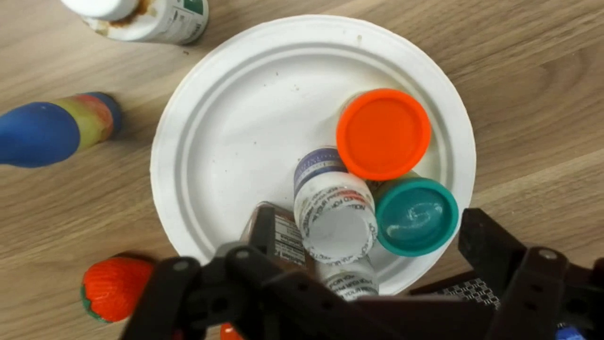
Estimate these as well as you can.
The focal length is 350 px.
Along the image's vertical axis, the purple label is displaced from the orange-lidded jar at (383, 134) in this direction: down.
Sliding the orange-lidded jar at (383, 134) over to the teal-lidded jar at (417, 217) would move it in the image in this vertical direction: down.
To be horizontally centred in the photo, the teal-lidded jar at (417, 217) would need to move left.
